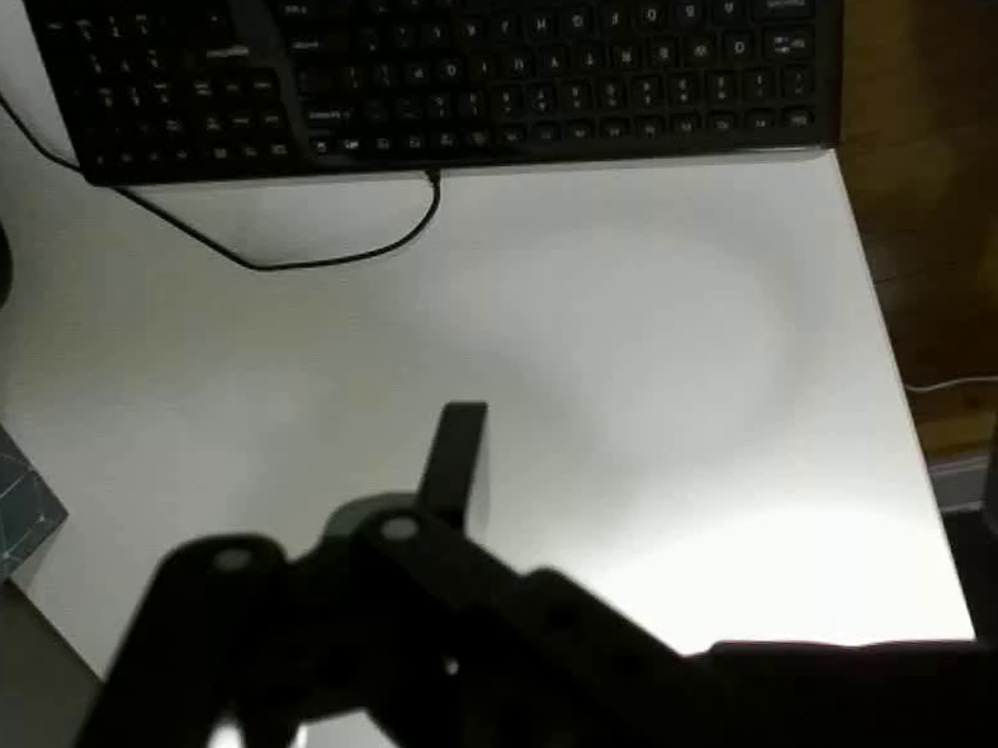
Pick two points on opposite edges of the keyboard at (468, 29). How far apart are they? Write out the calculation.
True size ≈ 44.9 cm
Endpoints: (42, 53), (839, 9)
Size in the image = √((839 - 42)² + (53 - 9)²) = 798 px
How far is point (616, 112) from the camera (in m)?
0.486
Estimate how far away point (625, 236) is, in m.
0.546
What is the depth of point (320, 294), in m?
0.617
